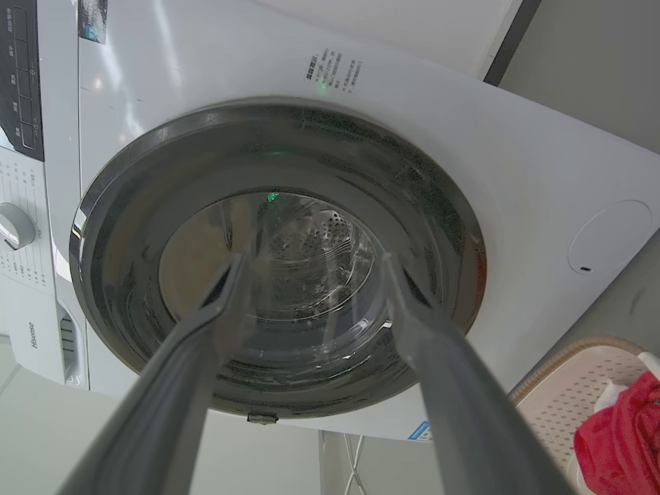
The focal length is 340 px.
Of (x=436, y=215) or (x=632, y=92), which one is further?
(x=632, y=92)

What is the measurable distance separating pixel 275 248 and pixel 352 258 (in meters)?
0.109

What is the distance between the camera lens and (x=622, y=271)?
50.2cm

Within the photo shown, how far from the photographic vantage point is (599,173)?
394 millimetres

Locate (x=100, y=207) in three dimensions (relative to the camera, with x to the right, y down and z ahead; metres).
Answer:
(-0.225, -0.039, 0.318)

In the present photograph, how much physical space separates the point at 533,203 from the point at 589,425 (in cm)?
28.1

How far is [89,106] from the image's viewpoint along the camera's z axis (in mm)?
326

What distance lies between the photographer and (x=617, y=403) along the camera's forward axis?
1.295 ft

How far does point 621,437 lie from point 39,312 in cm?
77.7

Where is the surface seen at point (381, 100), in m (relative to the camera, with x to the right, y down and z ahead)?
(0.050, -0.143, 0.333)

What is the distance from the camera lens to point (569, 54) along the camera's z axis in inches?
27.27

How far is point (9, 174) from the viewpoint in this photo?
0.387 metres

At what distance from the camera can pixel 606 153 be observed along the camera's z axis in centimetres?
38.2

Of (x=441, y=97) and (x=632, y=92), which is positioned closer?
(x=441, y=97)

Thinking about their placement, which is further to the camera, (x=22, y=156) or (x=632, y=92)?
(x=632, y=92)

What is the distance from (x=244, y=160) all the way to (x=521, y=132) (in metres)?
0.285

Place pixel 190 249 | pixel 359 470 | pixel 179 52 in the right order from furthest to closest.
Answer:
pixel 359 470, pixel 190 249, pixel 179 52

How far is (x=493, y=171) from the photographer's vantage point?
0.381 metres

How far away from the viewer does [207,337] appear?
0.092 m

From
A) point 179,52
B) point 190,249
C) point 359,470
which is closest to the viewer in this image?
point 179,52

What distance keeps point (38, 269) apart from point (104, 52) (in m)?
0.331

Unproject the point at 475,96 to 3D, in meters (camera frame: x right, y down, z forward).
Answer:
(0.141, -0.147, 0.336)

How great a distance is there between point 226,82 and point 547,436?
0.614 m
